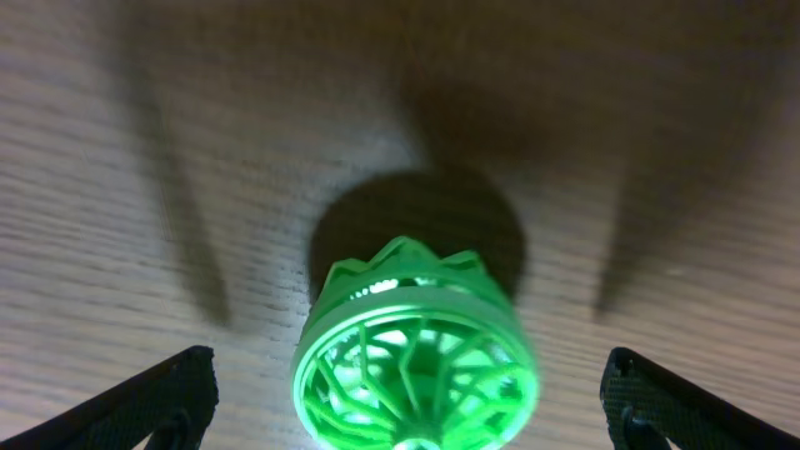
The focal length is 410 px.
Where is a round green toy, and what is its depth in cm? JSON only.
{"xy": [415, 364], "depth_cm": 7.5}
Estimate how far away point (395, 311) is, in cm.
7.2
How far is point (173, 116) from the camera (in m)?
0.079
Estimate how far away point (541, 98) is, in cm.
7.8
